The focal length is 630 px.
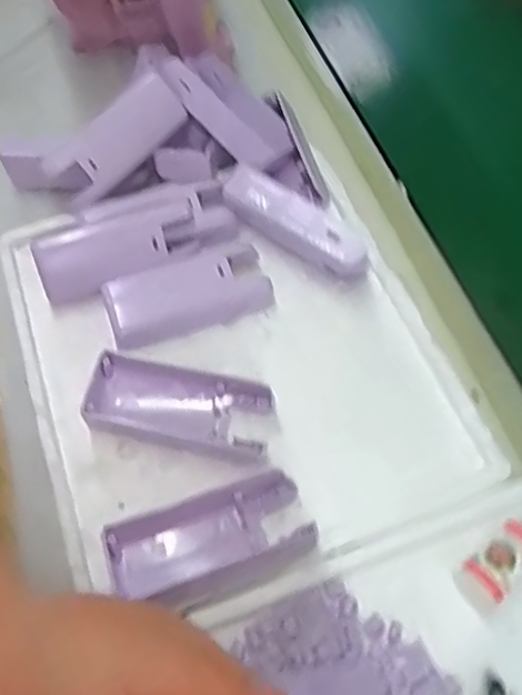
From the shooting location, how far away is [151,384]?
15.64 inches

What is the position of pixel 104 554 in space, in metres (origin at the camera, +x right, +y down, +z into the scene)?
(-0.084, 0.109, 0.337)

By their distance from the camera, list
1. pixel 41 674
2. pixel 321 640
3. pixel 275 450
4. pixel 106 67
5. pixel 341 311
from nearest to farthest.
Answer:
pixel 41 674
pixel 321 640
pixel 275 450
pixel 341 311
pixel 106 67

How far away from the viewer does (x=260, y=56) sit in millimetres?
590

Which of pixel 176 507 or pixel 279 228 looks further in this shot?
pixel 279 228

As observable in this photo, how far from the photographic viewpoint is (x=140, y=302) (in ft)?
1.348

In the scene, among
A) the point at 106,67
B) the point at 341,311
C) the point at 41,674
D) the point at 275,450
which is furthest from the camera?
the point at 106,67

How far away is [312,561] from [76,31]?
47.6cm

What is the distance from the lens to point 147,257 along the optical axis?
40.6 centimetres

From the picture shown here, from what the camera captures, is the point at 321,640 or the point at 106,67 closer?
the point at 321,640

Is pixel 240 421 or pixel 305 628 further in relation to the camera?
pixel 240 421

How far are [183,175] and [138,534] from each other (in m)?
0.256

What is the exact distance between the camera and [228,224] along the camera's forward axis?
43.8 cm

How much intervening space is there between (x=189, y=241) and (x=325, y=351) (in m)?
0.118

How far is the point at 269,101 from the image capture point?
0.450 metres

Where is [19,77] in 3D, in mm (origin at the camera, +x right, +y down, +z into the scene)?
(-221, -247, 537)

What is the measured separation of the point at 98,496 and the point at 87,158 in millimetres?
225

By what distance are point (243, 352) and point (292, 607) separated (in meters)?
0.154

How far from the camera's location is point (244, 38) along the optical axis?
58.8cm

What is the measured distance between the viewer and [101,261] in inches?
15.89

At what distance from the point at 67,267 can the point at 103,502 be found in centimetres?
15.2

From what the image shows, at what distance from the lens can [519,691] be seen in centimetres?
34.5

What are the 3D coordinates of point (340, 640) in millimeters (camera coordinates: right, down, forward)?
(39, 148, 340)
